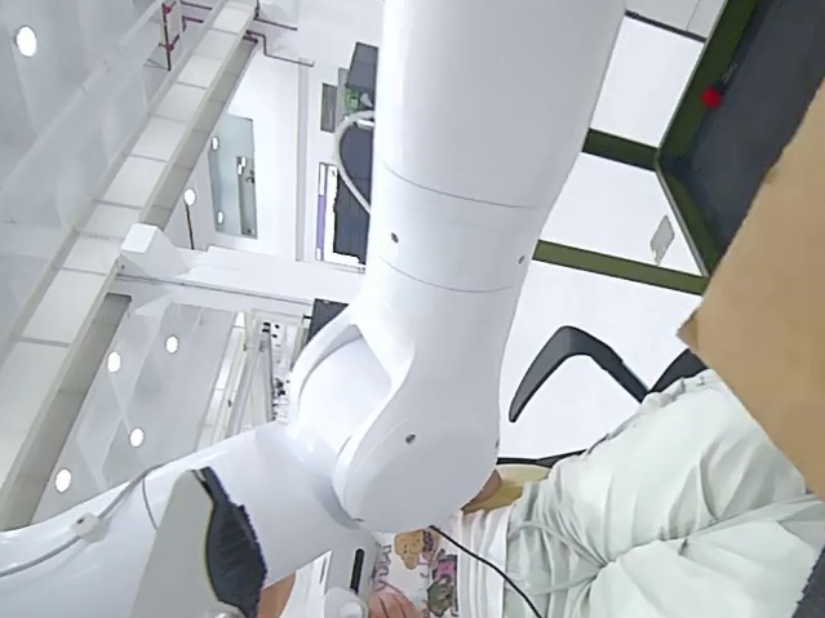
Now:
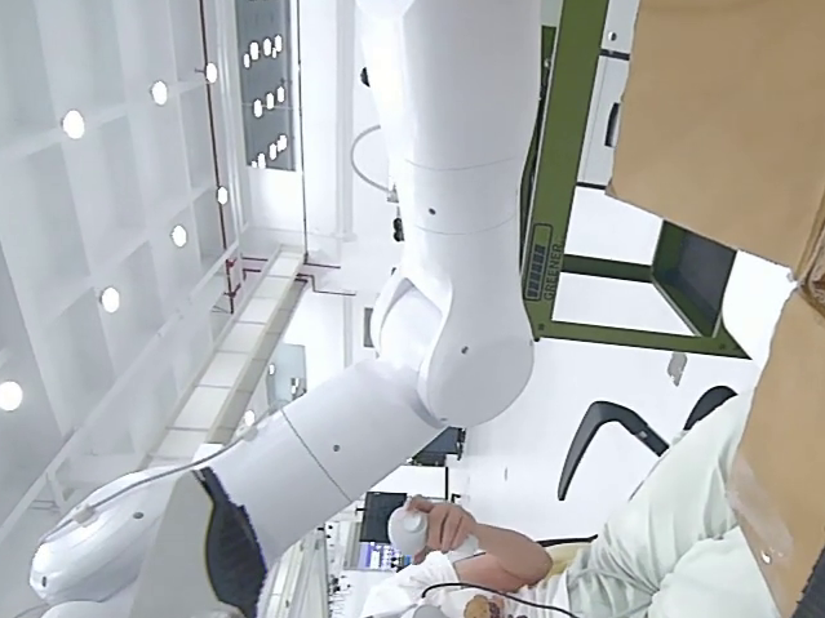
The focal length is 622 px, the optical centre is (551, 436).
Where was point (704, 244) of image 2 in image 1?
[731, 135]
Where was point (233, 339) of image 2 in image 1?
[169, 104]
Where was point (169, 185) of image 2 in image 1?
out of view
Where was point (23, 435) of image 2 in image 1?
out of view
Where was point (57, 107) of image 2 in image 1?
out of view
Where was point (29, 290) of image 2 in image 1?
out of view
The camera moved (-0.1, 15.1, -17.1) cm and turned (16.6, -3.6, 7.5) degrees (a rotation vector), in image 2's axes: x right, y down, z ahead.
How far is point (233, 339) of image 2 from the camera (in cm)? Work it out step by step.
Match in image 1: (169, 104)
Lens distortion: too large to triangulate
Estimated depth ≈ 647.1 cm
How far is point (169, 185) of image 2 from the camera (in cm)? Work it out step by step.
Match in image 1: out of view, so can't triangulate
Estimated depth ≈ 588.2 cm
